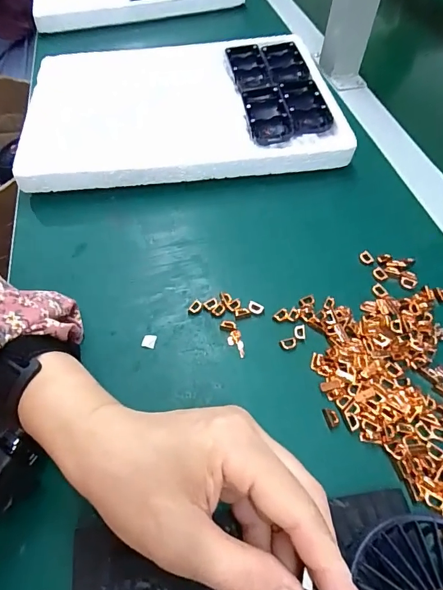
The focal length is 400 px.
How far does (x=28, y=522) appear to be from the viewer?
0.786 ft

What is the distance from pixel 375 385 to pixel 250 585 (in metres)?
0.17

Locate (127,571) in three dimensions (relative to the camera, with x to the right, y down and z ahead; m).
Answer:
(-0.050, 0.141, 0.208)

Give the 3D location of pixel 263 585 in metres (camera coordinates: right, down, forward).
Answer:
(0.015, 0.115, 0.170)

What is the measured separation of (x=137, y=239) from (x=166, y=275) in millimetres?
54

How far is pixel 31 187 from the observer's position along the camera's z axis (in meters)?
0.39

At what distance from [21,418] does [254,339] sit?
6.86 inches

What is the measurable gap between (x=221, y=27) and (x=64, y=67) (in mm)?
363

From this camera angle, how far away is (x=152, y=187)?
1.355ft

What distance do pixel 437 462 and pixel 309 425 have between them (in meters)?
0.08

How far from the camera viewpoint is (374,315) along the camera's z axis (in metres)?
0.33

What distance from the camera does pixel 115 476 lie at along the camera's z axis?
179mm

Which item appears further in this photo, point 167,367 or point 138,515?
point 167,367

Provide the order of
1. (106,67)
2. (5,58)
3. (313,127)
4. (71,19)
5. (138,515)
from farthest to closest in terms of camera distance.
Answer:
(5,58)
(71,19)
(106,67)
(313,127)
(138,515)

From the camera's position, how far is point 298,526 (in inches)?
6.82

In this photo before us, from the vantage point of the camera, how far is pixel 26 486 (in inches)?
8.73

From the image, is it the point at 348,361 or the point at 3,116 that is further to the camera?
the point at 3,116

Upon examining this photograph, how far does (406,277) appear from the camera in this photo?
36.0 cm

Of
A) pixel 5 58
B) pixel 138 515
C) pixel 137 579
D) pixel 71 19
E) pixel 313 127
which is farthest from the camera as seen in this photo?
pixel 5 58

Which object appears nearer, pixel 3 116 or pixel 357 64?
pixel 357 64

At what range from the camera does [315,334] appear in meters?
0.32

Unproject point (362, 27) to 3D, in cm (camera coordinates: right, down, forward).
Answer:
(17.7, -34.9, 53.6)

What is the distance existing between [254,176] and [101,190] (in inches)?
6.36
